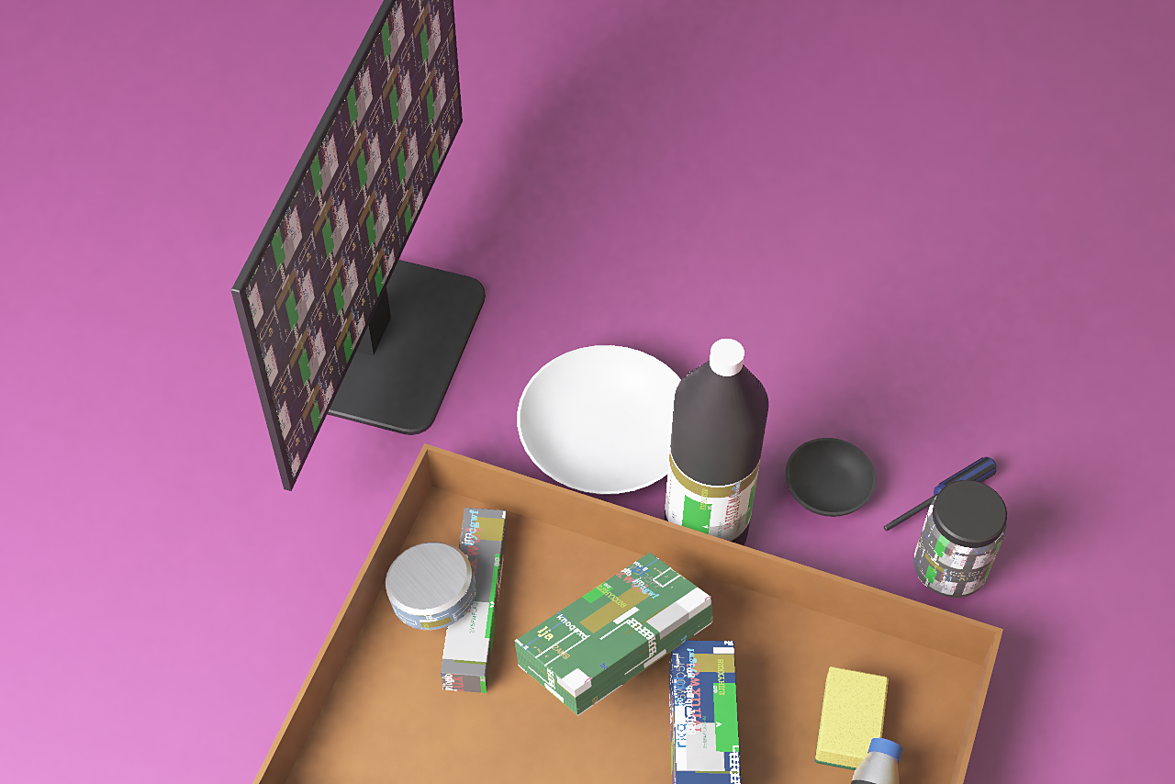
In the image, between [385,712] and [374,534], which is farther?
[374,534]

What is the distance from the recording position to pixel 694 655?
163.9cm

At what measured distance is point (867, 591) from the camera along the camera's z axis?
1.676 meters

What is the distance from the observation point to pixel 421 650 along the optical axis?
1.715 meters

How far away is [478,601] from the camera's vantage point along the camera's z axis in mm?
1702

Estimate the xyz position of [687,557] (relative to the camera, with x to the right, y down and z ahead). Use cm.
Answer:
(10.1, 16.7, 174.9)

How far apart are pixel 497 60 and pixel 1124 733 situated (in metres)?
1.104

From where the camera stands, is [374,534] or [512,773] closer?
[512,773]

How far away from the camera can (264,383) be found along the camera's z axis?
1.562 metres

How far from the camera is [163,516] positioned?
1.803 meters

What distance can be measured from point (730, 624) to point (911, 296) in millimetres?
475

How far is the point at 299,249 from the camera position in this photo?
1.564m

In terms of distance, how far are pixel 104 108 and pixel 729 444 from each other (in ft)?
3.243

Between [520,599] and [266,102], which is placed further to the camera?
[266,102]

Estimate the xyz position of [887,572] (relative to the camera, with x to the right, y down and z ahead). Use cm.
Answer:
(30.6, 18.4, 177.1)

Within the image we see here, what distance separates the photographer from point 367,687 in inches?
66.61

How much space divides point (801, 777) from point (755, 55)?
3.154 feet
